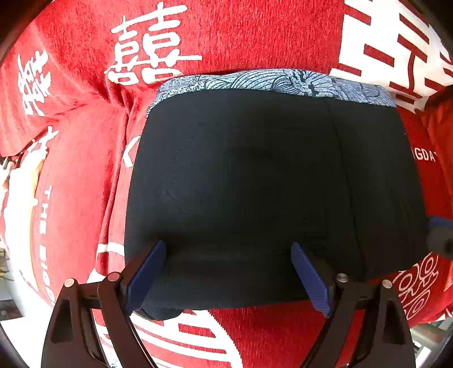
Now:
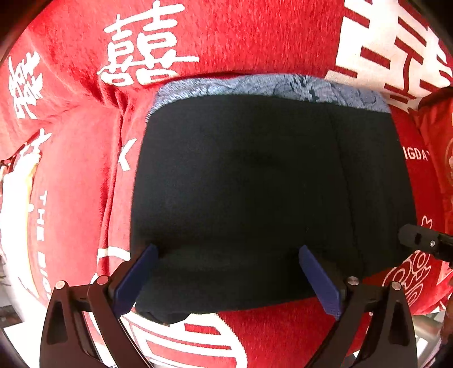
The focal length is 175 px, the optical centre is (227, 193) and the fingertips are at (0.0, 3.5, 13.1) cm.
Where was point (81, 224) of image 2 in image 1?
[83, 219]
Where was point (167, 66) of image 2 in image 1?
[171, 65]
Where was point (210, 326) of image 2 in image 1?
[204, 328]
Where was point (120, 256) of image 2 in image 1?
[118, 251]
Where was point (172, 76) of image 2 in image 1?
[176, 75]
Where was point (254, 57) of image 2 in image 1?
[256, 56]
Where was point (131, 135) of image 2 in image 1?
[135, 133]
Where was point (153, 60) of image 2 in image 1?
[158, 59]
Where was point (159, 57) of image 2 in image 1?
[163, 56]
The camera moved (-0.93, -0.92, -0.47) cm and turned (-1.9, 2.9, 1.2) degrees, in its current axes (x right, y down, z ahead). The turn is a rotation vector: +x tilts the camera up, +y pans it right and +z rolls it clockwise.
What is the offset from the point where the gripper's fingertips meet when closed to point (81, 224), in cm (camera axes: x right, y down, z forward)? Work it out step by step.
Same point in image 1: (83, 219)
Lens distortion: significant, but it mostly cancels in the depth
Without the rotation = (83, 219) rotated by (1.9, -2.9, -1.2) degrees = (69, 217)
Disparity in x = 69 - 81 = -12 px
Pixels from centre = 69 - 227 = -158 px
Depth = (focal length * move right - pixels from centre * move ahead) / disparity = (175 * (-0.93) - (-158) * (-0.47)) / (-12) = (-162.75 - 74.26) / (-12) = -237.01 / (-12) = 19.8 cm
Right of the camera ~ -22.9 cm
Down from the camera ~ 4.9 cm
Offset = (right, down, depth) - fingertips = (-22.9, 4.9, 19.8) - (0.0, 3.5, 13.1) = (-22.9, 1.4, 6.7) cm
Is that point where the fingertips would close? no
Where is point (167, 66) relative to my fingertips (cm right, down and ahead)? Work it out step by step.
Same point in image 1: (171, 65)
Lens distortion: too large to triangulate
Depth by eye ~ 18.1 cm
Right of the camera ~ -8.2 cm
Down from the camera ~ -17.2 cm
Offset = (right, down, depth) - fingertips = (-8.2, -17.2, 18.1) - (0.0, 3.5, 13.1) = (-8.2, -20.7, 5.0) cm
Is that point where the fingertips would close? no
